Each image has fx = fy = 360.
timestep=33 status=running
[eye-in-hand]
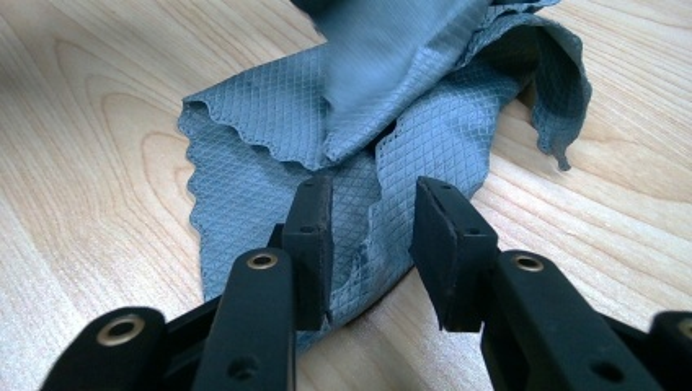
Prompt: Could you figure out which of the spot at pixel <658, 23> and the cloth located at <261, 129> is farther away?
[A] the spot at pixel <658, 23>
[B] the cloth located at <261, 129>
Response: A

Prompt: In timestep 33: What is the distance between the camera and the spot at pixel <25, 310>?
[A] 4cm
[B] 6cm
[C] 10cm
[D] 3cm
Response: C

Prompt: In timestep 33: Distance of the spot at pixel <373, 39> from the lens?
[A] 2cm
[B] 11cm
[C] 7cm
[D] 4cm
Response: B

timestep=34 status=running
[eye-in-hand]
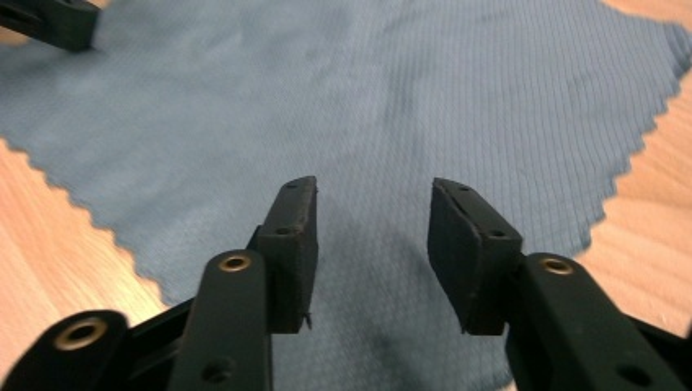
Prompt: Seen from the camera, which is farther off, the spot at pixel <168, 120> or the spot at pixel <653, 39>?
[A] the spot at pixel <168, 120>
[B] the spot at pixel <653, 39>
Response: B

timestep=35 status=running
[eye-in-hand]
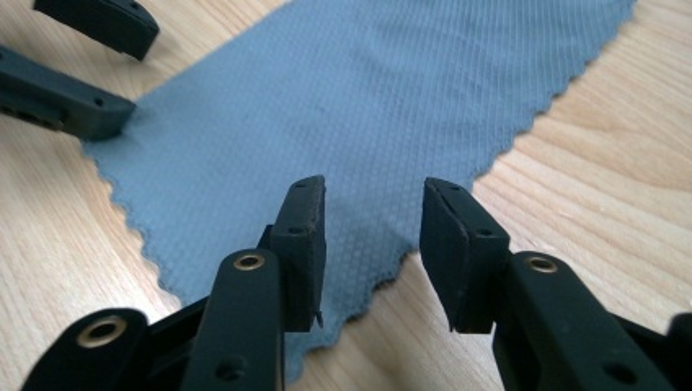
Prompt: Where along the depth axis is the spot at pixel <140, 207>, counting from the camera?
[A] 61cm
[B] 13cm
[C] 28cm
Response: B

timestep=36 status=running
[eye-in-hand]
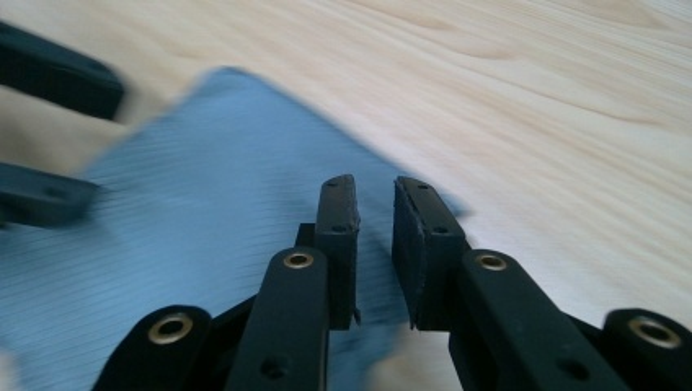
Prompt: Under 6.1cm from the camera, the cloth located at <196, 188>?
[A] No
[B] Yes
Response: A

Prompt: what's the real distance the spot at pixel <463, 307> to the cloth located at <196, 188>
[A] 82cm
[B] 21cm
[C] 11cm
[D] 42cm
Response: C

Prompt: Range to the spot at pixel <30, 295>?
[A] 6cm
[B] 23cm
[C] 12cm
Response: C

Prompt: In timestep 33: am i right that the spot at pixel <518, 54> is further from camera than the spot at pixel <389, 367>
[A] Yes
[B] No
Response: A

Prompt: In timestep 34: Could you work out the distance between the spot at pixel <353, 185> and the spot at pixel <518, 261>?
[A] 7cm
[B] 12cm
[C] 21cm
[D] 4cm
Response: A

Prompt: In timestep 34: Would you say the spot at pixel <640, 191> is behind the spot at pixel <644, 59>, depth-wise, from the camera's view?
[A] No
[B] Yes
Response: A

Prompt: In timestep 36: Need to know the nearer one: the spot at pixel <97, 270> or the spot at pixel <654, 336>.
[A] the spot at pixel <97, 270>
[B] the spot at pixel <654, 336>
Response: B

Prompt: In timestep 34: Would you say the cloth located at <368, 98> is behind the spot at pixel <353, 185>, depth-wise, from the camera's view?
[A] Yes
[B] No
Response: A

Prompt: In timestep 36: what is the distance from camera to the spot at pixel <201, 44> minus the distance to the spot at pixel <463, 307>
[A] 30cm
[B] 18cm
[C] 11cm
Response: C

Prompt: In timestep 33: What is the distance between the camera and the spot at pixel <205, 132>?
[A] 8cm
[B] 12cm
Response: B

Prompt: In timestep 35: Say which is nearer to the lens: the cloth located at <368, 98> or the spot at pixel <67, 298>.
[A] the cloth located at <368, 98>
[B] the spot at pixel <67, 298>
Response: B

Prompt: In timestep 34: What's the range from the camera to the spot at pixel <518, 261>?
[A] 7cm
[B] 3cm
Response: A

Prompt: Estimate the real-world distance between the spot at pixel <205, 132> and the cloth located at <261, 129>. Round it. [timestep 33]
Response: 2cm

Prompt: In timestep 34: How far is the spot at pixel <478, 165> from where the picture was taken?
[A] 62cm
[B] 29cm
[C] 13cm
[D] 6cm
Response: C

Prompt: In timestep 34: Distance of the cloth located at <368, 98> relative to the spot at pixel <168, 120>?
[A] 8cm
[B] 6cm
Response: A

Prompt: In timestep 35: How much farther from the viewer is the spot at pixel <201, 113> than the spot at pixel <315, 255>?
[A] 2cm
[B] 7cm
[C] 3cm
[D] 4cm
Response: B

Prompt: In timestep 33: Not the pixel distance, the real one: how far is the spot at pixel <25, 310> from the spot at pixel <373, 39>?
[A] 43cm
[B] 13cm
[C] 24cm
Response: B

